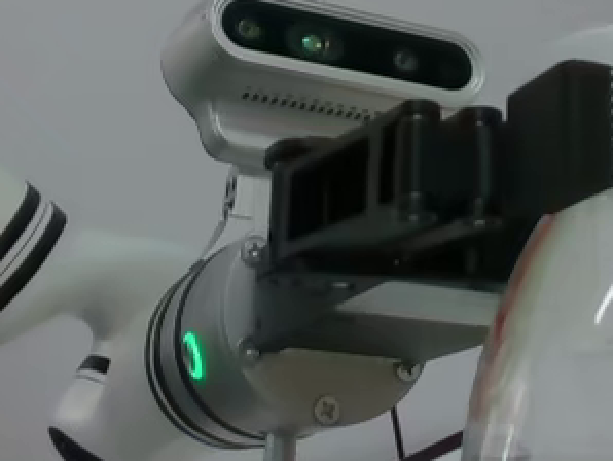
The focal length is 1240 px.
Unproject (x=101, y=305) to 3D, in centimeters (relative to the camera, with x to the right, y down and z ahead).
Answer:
(-7.0, 2.5, 43.6)

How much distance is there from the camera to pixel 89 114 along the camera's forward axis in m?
0.79

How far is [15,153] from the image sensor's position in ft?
2.58

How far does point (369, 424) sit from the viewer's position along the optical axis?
0.82 meters

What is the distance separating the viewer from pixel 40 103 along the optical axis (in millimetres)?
783

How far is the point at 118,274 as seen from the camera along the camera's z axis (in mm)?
438

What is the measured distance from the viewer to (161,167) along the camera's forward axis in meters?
0.79

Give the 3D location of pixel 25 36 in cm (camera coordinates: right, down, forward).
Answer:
(-17.4, -12.1, 77.6)

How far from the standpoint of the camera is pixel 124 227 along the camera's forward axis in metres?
0.80

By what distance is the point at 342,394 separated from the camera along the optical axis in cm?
34.3

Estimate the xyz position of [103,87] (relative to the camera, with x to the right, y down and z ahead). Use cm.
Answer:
(-12.7, -9.0, 78.4)

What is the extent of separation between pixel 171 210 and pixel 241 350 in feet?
1.56

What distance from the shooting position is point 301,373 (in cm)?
33.4
